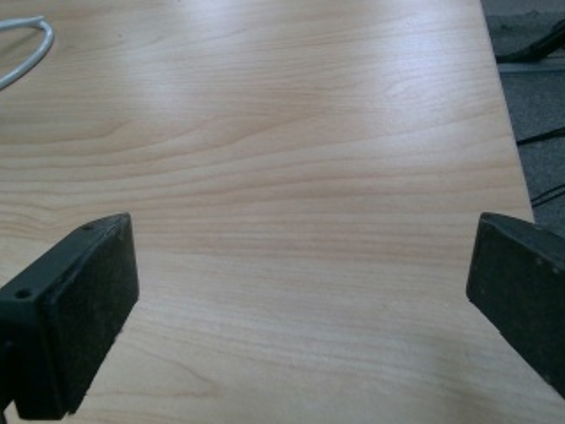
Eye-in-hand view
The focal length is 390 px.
How far from the camera would you say the surface at [546, 389] is? I need it in millimetres. Reply in plain English. -> Depth: 110 millimetres.
Is the surface at [500, 347] nearer than 200 millimetres to the camera or not? (Y/N) -> Y
Okay, the surface at [436, 375] versus the surface at [263, 269]: which one's closer to the camera? Reply in plain English. -> The surface at [436, 375] is closest.
How far away from the viewer does the surface at [384, 219] sit? I need it in millimetres. Reply in plain English. -> Its depth is about 153 millimetres.
Tell me how far it is between the surface at [500, 347] and the surface at [384, 219]. I need it in millimetres. Reply in plain English. -> approx 58 millimetres
How far do you reckon the surface at [546, 389] is from the surface at [436, 375]? I need it in millimetres. Reply in plain English. -> Close to 29 millimetres.
Need depth of the surface at [484, 325] from the camera. I need it in millimetres. Reply in plain English. -> 123 millimetres.
what is distance of the surface at [406, 242] to the camera
I need it in millimetres. Reply in plain English. -> I'd estimate 145 millimetres.
